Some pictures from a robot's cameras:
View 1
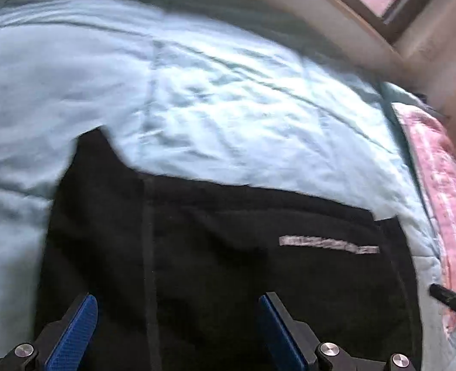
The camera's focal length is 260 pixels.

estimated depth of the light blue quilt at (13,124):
8.9 inches
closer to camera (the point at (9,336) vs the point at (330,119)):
the point at (9,336)
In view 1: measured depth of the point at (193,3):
21.4 inches
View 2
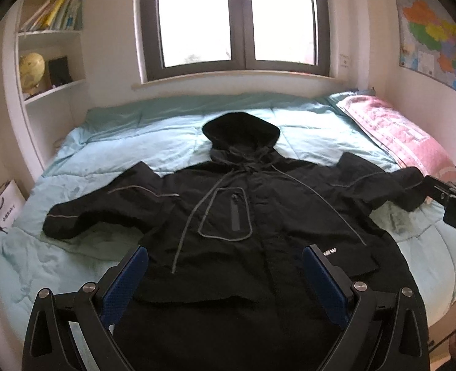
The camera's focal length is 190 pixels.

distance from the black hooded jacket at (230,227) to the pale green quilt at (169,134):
24.4 inches
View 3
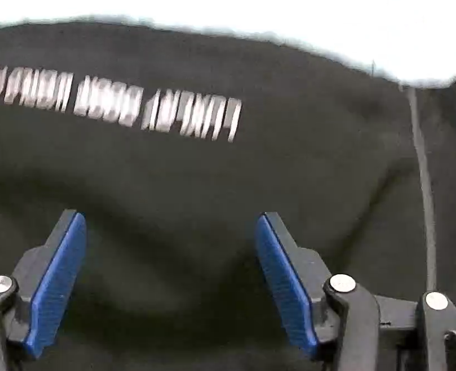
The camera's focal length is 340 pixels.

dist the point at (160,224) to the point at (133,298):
1.8 inches
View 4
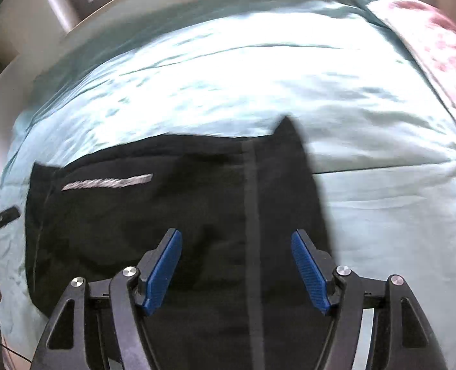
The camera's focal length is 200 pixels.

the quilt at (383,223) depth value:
9.1 inches
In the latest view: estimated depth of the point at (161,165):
11.8 inches
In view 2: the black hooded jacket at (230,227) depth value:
15.6 inches
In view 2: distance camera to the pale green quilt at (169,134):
33.1 inches
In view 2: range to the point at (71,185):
23.0 inches
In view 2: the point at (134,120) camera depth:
40.0 inches
